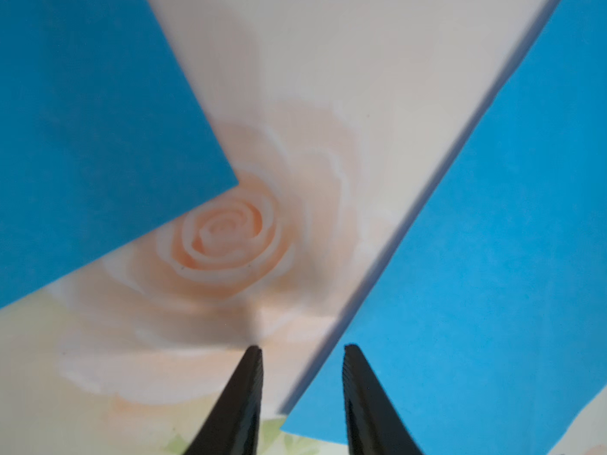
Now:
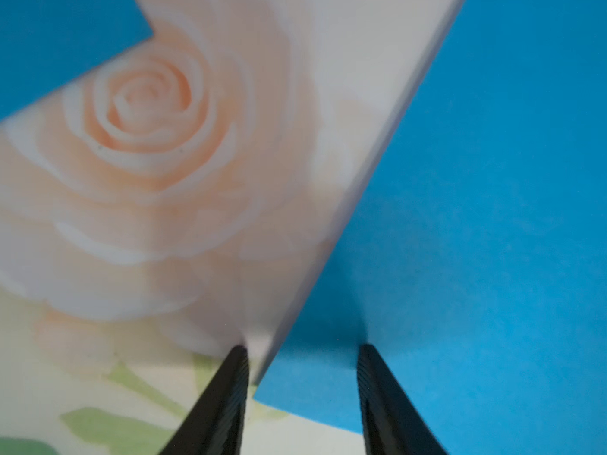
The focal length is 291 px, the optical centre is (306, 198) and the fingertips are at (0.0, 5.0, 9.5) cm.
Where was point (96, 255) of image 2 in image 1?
[167, 352]
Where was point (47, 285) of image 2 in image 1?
[120, 381]
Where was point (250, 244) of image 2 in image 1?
[296, 330]
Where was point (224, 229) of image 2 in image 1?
[276, 321]
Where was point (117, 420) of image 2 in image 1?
out of view
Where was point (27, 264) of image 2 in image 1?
[105, 365]
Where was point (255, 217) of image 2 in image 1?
[301, 309]
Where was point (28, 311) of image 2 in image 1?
[99, 404]
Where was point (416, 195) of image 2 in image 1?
[416, 278]
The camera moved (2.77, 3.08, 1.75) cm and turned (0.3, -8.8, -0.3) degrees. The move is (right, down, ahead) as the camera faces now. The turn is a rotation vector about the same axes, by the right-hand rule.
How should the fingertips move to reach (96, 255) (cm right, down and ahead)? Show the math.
In image 1: (167, 352)
Lens distortion: small
Corrected for the turn = (167, 352) rotated by (-0.3, 8.8, 0.3) degrees = (217, 344)
Parallax in x = 217 − 96 = 121 px
Pixels from centre = 217 − 306 = -89 px
Depth = (focal length × move right − pixels from centre × move ahead) / parallax = (291 × 2.77 − (-89) × 1.75) / 121 = (806.07 − (-155.75)) / 121 = 961.82 / 121 = 7.9 cm
Right of the camera = (x − centre x) × depth / focal length = (96 − 306) × 7.9 / 291 = -5.7 cm
Down from the camera = (y − centre y) × depth / focal length = (255 − 198) × 7.9 / 291 = 1.5 cm
Offset = (right, down, depth) − fingertips = (-5.7, 1.5, 7.9) − (0.0, 5.0, 9.5) = (-5.7, -3.5, -1.6) cm
Would the fingertips close on that exact spot? no
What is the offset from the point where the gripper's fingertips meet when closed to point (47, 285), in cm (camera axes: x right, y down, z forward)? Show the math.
In image 1: (120, 381)
Lens distortion: small
Corrected for the turn = (120, 381) rotated by (-0.3, 8.8, 0.3) degrees = (176, 368)
Parallax in x = 176 − 47 = 129 px
Pixels from centre = 176 − 306 = -130 px
Depth = (focal length × move right − pixels from centre × move ahead) / parallax = (291 × 2.77 − (-130) × 1.75) / 129 = (806.07 − (-227.5)) / 129 = 1033.57 / 129 = 8.0 cm
Right of the camera ≈ -7.1 cm
Down from the camera ≈ 2.2 cm
Offset = (right, down, depth) − fingertips = (-7.1, 2.2, 8.0) − (0.0, 5.0, 9.5) = (-7.1, -2.8, -1.5) cm
Would the fingertips close on that exact spot? no
